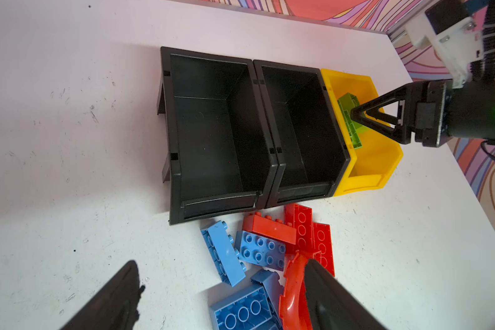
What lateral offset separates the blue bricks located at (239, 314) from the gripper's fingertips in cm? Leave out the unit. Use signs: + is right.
+2.1
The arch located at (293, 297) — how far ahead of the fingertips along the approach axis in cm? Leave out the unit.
7.7
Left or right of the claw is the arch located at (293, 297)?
right
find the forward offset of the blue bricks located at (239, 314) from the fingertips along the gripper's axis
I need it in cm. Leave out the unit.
7.4
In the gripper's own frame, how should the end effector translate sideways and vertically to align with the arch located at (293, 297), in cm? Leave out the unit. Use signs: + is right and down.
+7.9, +14.8
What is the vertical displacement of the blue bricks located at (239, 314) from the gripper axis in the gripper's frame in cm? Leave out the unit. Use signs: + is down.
+17.2
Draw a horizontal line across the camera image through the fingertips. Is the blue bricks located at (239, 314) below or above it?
below
